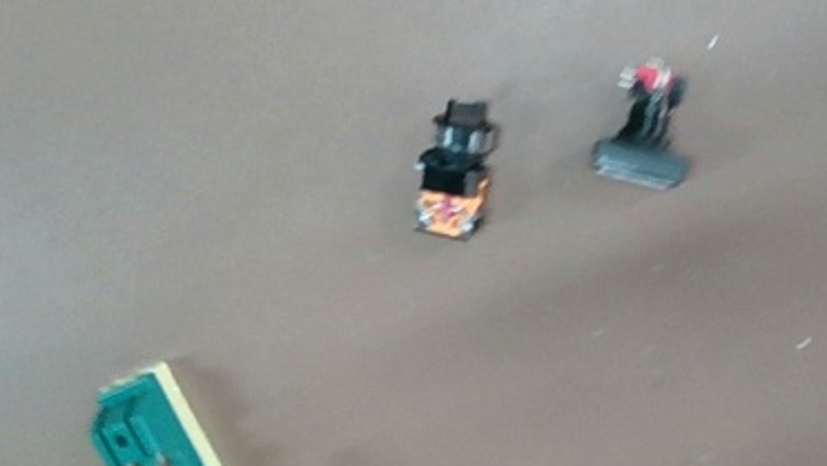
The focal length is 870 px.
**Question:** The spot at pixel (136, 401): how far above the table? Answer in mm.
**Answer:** 38 millimeters.

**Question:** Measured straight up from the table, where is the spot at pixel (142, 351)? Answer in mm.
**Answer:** 0 millimeters.

